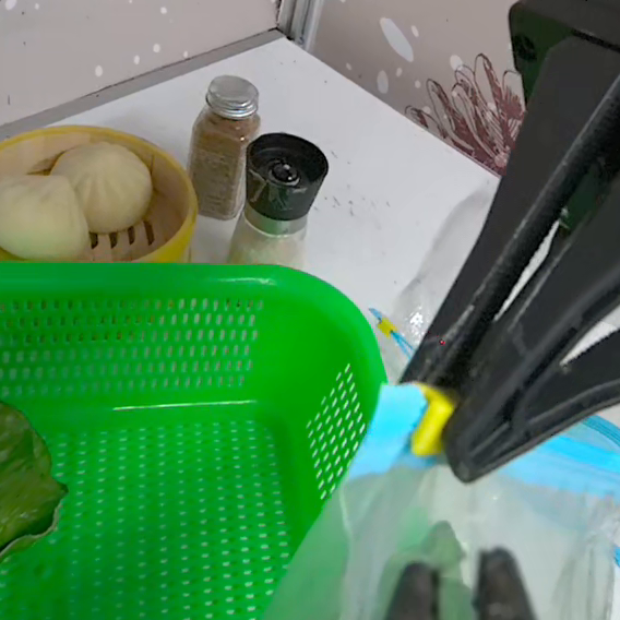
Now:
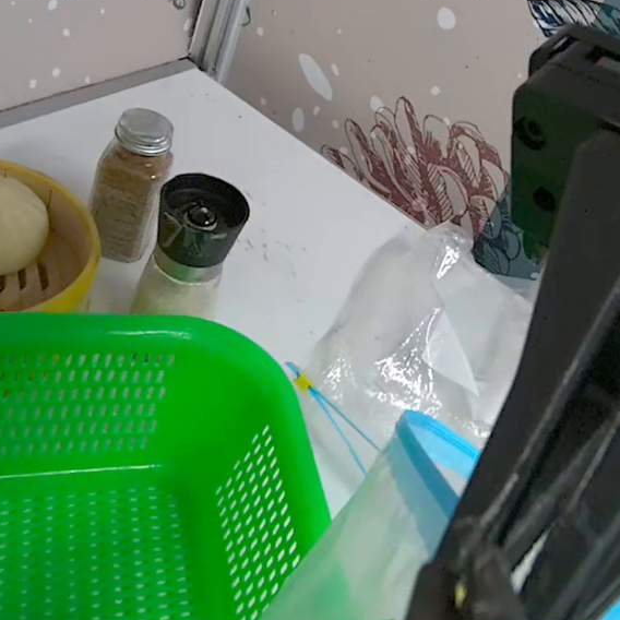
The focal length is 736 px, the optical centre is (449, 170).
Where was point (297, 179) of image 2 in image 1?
[383, 140]
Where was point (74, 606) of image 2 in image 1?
[184, 521]
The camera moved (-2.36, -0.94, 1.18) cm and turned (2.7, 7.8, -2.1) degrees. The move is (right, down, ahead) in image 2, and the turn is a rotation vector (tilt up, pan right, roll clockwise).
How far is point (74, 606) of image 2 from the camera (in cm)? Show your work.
Match in image 1: (184, 521)
Lens distortion: small, but non-square pixels can throw off triangulation
Estimated depth ≈ 40.8 cm
